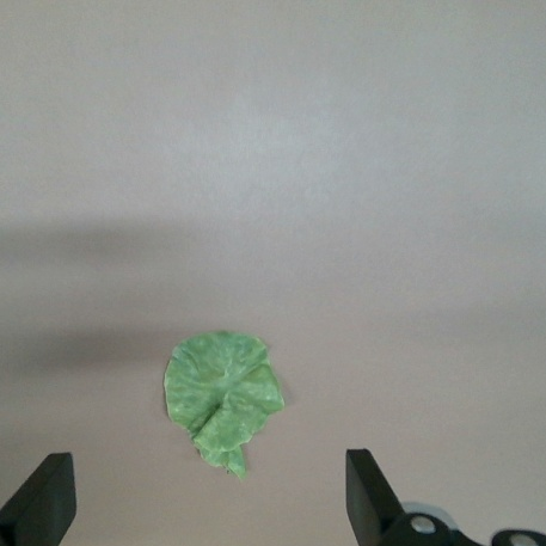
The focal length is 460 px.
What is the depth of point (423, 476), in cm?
46.7
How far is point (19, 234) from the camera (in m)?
0.379
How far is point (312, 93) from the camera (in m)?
0.384
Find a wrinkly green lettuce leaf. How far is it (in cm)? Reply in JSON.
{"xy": [221, 385], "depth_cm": 41.8}
